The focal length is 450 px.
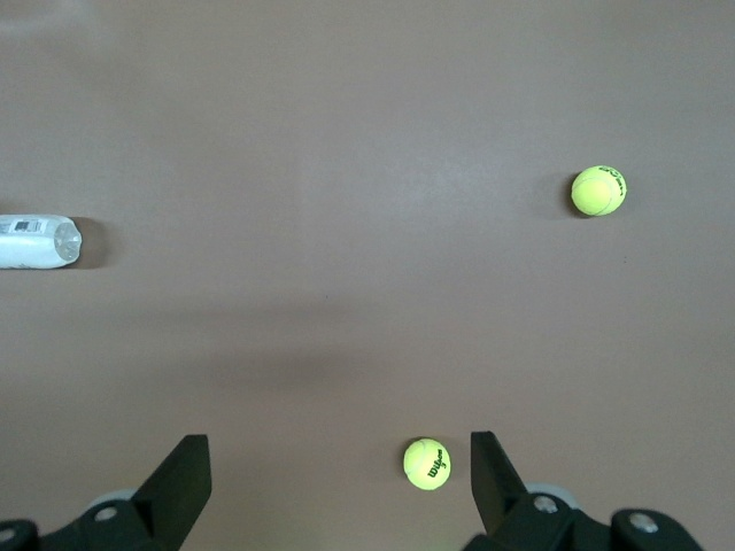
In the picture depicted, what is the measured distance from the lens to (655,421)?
0.665 m

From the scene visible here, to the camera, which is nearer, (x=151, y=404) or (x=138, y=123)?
(x=138, y=123)

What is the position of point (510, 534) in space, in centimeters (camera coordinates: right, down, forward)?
(3.0, 5.5, 9.4)

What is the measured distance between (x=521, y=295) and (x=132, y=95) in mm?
628

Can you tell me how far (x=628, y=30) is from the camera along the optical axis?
60.7 centimetres

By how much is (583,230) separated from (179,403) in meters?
0.652

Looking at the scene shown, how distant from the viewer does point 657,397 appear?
661mm

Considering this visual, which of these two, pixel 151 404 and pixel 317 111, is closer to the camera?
pixel 317 111

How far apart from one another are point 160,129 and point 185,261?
191mm

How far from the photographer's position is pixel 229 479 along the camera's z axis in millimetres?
684

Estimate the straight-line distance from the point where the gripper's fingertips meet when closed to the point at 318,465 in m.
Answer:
0.568

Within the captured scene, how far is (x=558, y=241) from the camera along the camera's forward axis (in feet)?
2.096

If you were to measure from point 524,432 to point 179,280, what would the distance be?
56.3 cm

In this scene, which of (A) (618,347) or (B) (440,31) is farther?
(A) (618,347)

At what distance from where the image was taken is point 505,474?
119mm

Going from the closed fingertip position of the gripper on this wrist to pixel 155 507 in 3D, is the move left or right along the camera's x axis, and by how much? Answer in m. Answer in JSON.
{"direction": "left", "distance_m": 0.045}

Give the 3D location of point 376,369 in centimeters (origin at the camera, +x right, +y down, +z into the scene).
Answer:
(0.9, 13.7, 66.2)

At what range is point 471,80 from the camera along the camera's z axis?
61.7 cm

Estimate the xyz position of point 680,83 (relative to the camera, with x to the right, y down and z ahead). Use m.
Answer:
(0.432, -0.271, 0.613)

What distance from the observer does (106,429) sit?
0.678 m

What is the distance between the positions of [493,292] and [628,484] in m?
0.370

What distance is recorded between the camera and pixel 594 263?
0.641 meters

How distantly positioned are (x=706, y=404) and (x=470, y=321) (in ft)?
1.247

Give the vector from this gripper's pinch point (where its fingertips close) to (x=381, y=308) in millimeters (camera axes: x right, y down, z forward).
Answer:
(28, -15, 489)

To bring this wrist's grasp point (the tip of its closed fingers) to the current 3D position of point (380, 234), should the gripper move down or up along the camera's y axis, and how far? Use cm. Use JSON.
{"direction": "up", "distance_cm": 12.1}
